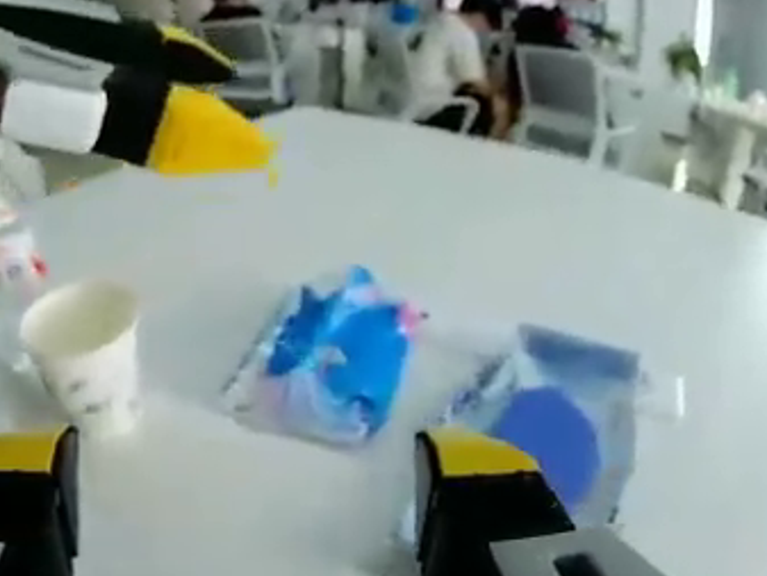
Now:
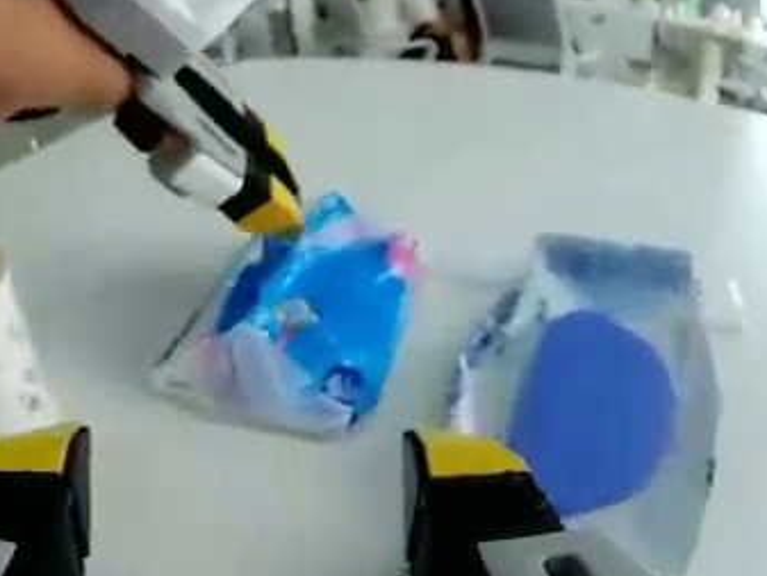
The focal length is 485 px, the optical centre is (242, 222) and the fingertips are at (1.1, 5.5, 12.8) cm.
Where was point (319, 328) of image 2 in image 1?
[347, 367]
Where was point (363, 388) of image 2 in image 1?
[375, 412]
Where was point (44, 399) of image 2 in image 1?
[139, 404]
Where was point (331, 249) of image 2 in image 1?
[355, 308]
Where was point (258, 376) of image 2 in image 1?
[301, 398]
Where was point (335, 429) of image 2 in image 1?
[354, 441]
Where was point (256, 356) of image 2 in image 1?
[300, 382]
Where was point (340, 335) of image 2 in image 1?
[361, 373]
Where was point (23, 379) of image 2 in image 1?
[133, 389]
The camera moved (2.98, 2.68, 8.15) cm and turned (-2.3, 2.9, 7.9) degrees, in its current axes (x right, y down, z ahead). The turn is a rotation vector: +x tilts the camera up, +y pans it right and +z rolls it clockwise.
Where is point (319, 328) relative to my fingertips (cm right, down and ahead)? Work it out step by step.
Same point in image 1: (347, 367)
Lens distortion: too large to triangulate
Estimated depth ≈ 21.0 cm
Right of the camera ≈ 3.4 cm
Down from the camera ≈ 4.8 cm
From the fingertips = (right, down, depth) − fingertips = (3.4, 4.8, 21.0) − (1.1, 5.5, 12.8) = (2.3, -0.7, 8.2) cm
If I closed now, would that point be between the fingertips? no
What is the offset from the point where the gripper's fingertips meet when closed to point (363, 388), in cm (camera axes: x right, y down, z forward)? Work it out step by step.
Same point in image 1: (375, 412)
Lens distortion: too large to triangulate
Estimated depth ≈ 18.8 cm
Right of the camera ≈ 5.0 cm
Down from the camera ≈ 6.9 cm
From the fingertips = (right, down, depth) − fingertips = (5.0, 6.9, 18.8) − (1.1, 5.5, 12.8) = (3.9, 1.4, 6.0) cm
If I closed now, would that point be between the fingertips? no
